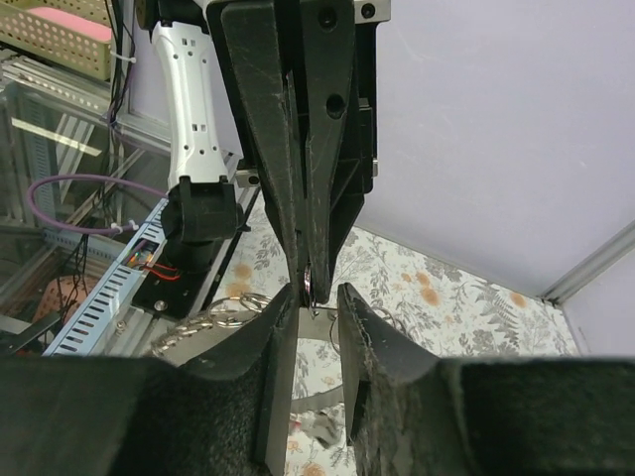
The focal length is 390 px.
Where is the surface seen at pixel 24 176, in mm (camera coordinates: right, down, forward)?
(-438, -98, 566)

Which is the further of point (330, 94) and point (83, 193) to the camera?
point (83, 193)

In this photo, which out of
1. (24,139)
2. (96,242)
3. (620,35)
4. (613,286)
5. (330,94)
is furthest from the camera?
(613,286)

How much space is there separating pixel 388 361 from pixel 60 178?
651 mm

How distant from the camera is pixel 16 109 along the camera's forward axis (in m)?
0.662

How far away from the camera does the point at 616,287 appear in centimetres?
77.2

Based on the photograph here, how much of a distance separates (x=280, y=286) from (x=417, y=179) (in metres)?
0.359

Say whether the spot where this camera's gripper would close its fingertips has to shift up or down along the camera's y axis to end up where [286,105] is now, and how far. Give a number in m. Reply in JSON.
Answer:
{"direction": "up", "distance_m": 0.075}

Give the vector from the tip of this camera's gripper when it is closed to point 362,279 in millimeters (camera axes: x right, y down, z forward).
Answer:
(73, 45, 528)

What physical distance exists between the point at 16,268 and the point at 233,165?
39.8 cm

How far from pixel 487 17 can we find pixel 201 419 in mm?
691

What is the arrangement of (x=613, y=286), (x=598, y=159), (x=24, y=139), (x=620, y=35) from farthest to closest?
(x=613, y=286) → (x=598, y=159) → (x=24, y=139) → (x=620, y=35)

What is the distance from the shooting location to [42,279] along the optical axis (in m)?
0.466

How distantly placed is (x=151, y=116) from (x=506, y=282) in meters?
0.849

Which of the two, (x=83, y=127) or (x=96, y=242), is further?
(x=83, y=127)

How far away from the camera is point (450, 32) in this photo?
59.2cm

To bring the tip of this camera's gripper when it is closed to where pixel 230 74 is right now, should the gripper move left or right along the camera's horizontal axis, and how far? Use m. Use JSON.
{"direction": "left", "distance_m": 0.039}

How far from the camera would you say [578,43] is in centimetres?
57.6

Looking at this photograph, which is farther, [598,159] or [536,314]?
[536,314]

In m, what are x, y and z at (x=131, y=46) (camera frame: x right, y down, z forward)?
(-0.324, -0.336, 0.656)

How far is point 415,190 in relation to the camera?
30.81 inches

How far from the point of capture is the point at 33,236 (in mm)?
500

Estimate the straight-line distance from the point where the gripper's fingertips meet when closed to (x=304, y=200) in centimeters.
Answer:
3.8

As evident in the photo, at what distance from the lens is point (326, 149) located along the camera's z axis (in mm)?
159

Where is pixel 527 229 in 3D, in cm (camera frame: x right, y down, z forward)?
(42.9, -2.7, 80.3)

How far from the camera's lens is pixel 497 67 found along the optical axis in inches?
24.20

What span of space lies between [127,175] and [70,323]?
30.8 centimetres
